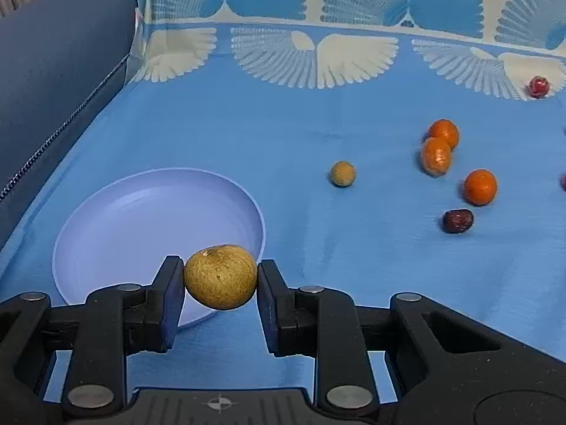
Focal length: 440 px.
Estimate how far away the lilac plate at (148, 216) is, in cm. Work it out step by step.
Real size ≈ 20.0 cm
Edges: (53, 251), (256, 204)
Size in pixels = √((256 - 53)² + (251 - 204)²) = 208 px
Distance from the camera = focal length · real size / size in pixels = 440 · 20.0 / 208 = 42.3 cm
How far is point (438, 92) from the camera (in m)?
0.551
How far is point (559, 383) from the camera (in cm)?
4.8
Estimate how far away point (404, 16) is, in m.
0.647
